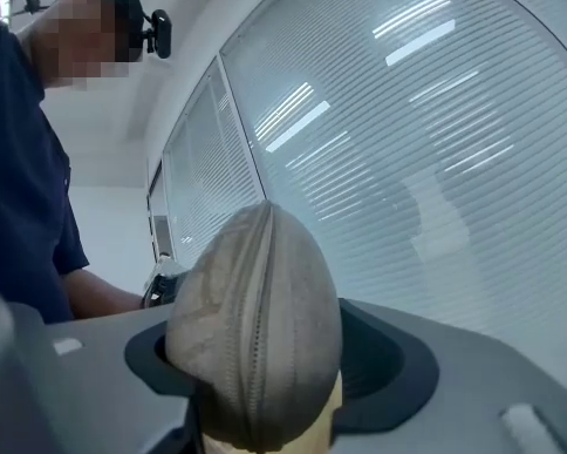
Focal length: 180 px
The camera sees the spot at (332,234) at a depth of 0.50 meters.
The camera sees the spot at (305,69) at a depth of 0.49 meters.
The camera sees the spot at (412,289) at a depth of 0.37 meters.
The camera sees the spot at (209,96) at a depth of 0.92 meters.
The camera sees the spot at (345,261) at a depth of 0.48 meters.
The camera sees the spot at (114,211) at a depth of 1.72 meters.
